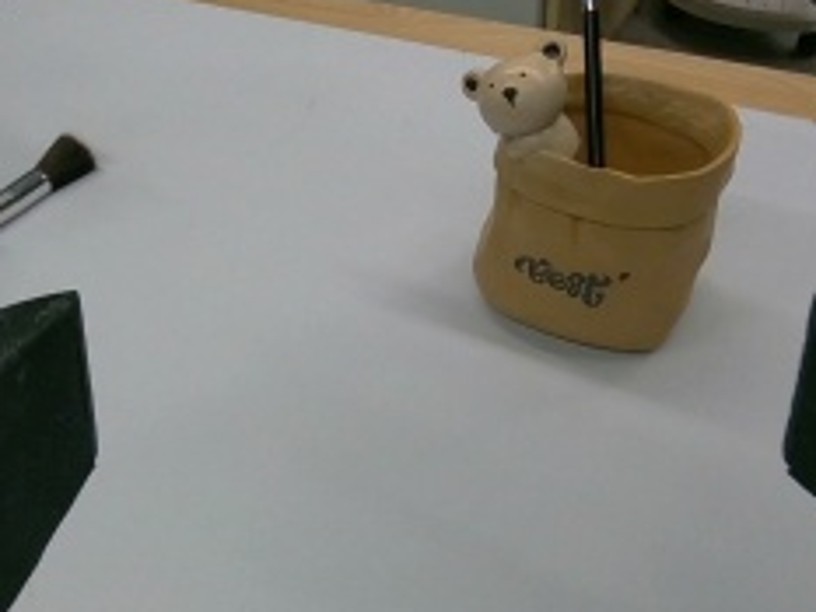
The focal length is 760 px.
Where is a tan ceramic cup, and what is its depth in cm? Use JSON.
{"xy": [597, 239], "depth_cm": 24.3}
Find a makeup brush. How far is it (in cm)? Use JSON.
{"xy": [64, 166], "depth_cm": 39.0}
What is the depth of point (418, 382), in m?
0.27
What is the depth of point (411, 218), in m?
0.35
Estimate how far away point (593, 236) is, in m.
0.24
